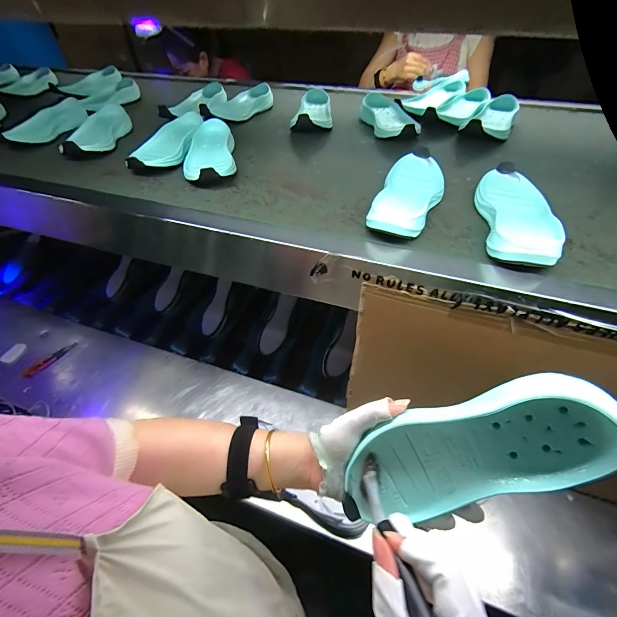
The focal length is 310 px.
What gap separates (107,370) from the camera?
0.762m

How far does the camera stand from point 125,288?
0.968 m

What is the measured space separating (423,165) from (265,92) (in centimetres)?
51.0

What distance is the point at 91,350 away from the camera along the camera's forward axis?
2.626 feet

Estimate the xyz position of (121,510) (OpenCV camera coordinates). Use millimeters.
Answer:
(-122, 132, 202)

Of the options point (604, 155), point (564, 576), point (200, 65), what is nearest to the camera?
point (564, 576)

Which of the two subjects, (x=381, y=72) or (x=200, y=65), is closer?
(x=381, y=72)

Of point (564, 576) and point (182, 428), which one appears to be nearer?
point (182, 428)

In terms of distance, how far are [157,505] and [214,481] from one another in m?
0.106

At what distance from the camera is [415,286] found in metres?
0.382

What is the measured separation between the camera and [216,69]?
1.415 metres

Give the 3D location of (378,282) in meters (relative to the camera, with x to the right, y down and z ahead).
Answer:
(0.089, -0.034, 0.394)

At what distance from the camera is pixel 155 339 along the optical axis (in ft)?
2.879

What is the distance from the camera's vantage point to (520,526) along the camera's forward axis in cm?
53.7

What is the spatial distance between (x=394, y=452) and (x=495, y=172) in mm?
445

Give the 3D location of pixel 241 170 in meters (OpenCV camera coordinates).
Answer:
(-0.120, -0.249, 0.559)

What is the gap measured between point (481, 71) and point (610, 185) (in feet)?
2.837

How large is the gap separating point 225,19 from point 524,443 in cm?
34.5

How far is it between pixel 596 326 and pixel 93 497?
1.562ft

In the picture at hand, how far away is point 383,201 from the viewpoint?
414 millimetres

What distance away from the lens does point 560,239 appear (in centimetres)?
34.5

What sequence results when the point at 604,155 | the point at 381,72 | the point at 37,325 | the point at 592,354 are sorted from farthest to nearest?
the point at 381,72, the point at 37,325, the point at 604,155, the point at 592,354
